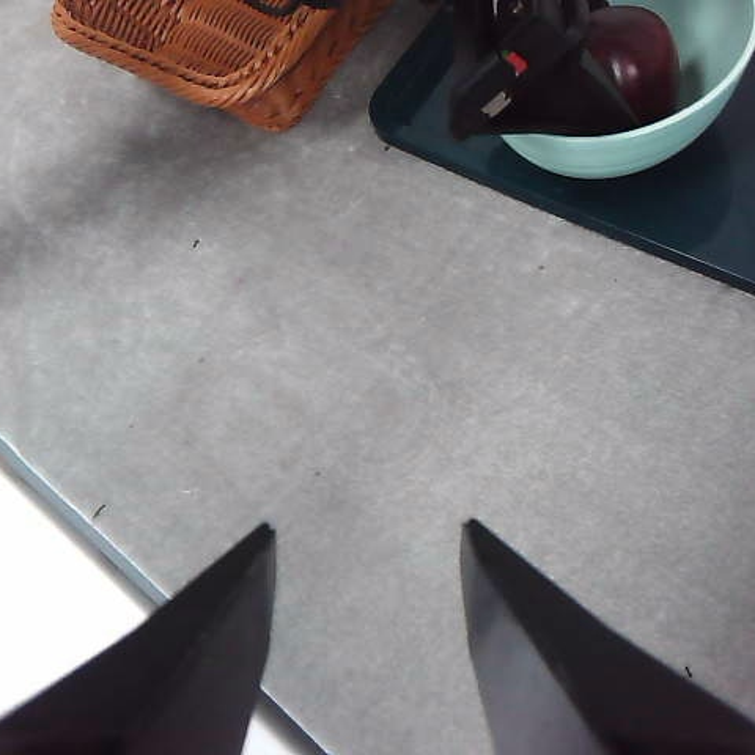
* **gripper advance to level with the teal bowl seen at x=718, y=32:** 243 mm.
* **wrist-cam fingertip alignment to the teal bowl:** Right by 155 mm; up by 100 mm.
